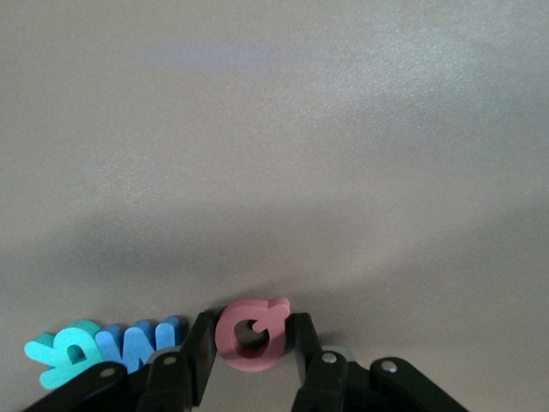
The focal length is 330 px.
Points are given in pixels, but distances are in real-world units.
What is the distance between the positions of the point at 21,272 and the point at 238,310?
11.0 centimetres

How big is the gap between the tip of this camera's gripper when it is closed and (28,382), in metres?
0.121

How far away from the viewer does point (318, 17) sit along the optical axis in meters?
0.137

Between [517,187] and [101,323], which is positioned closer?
[517,187]

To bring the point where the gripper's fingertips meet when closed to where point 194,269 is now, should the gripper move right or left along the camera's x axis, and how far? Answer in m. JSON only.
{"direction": "left", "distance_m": 0.028}

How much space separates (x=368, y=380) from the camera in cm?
10.7

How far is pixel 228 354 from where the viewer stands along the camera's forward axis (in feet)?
0.489

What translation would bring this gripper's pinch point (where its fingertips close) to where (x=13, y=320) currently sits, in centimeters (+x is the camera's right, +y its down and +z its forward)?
(-12.1, -0.3, 0.1)

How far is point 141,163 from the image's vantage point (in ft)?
0.492

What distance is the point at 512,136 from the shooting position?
0.455 ft

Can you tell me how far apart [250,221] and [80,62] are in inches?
4.05

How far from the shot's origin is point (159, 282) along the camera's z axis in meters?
0.157

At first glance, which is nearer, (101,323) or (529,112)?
(529,112)

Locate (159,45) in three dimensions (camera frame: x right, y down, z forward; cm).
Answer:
(-5.0, -7.0, 14.2)

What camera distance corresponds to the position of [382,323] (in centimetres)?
15.3

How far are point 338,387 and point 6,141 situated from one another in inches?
6.89

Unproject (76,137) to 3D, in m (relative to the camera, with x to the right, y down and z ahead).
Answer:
(-0.091, -0.032, 0.150)

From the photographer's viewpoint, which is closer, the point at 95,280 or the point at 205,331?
the point at 205,331

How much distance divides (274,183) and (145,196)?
6.0 cm

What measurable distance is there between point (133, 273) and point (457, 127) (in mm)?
160

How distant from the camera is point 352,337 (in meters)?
0.155

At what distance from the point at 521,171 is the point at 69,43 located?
8.03 inches

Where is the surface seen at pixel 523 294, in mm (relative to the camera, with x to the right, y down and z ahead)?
(111, 39, 147)

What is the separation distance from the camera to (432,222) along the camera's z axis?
0.146 m

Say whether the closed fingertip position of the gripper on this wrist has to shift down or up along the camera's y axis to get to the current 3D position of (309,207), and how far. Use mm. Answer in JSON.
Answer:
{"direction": "up", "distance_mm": 60}
